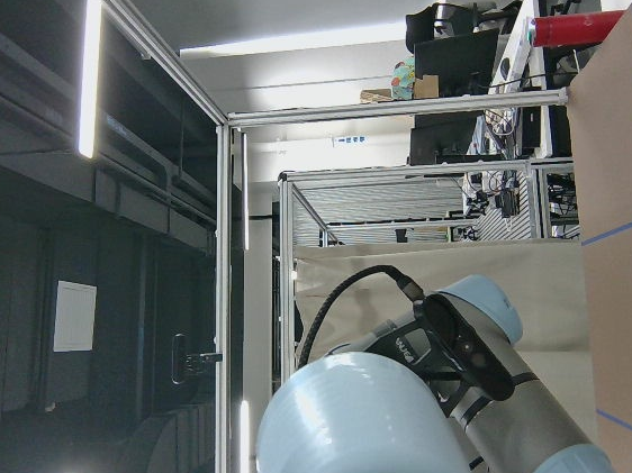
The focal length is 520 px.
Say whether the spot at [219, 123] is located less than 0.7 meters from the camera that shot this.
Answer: no
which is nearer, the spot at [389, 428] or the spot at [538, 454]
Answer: the spot at [389, 428]
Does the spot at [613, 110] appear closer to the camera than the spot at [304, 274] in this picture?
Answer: yes
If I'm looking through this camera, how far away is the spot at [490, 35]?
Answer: 2.00 meters
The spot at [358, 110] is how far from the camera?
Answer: 1.40 meters
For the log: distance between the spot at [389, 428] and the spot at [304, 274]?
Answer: 1.71 meters
